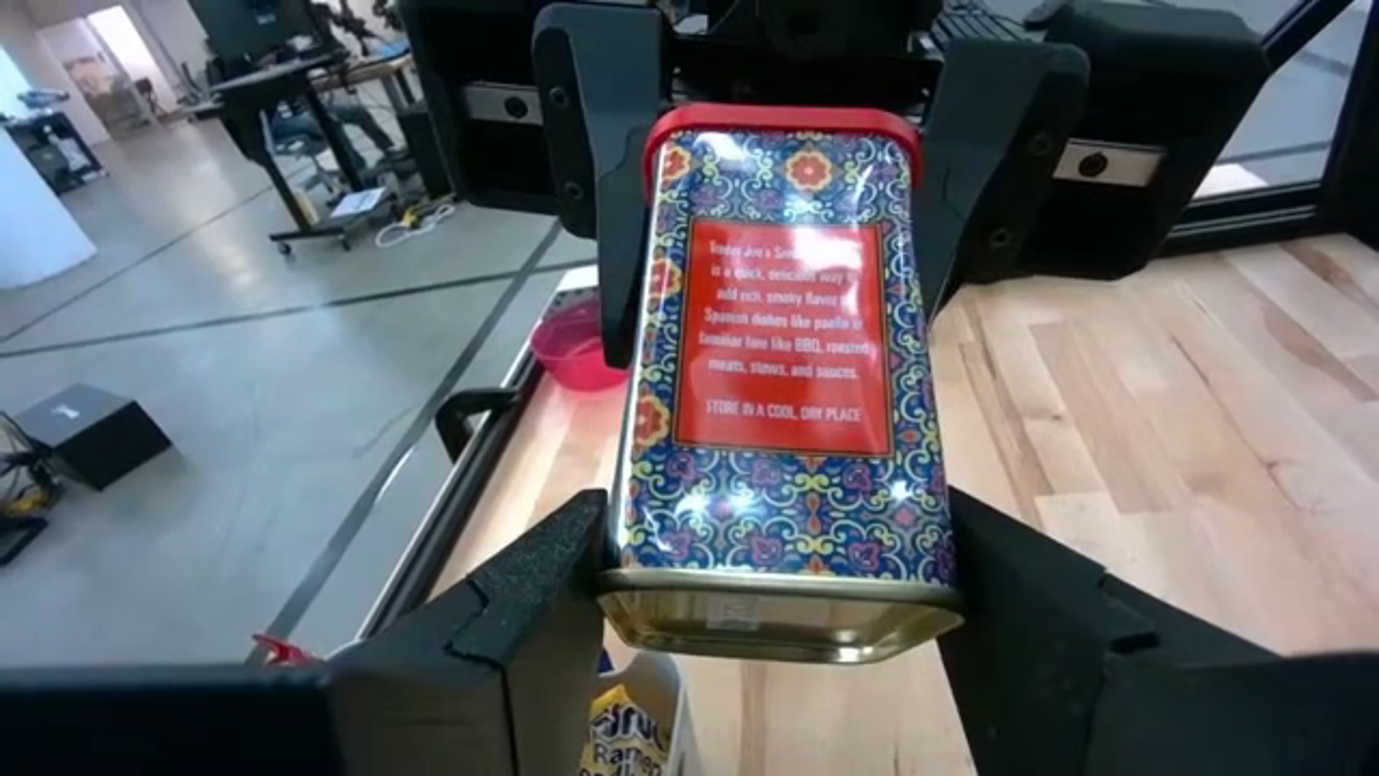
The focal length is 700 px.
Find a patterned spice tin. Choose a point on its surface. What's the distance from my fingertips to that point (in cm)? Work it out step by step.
Where the fingertips would meet: at (760, 516), depth ≈ 11.0 cm
Patterned spice tin: at (783, 535), depth ≈ 8.4 cm
Ahead = object depth - fingertip depth = 8.4 - 11.0 = -2.6 cm
Right of the fingertips ≈ 0.0 cm
Down from the fingertips ≈ -0.2 cm
Total distance = √(ahead² + right² + down²) = √((-2.6)² + 0.0² + (-0.2)²) = 2.6 cm
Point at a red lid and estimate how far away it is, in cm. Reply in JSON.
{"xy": [705, 115], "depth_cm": 11.8}
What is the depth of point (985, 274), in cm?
17.3
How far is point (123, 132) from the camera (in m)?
5.291
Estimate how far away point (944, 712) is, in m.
0.341
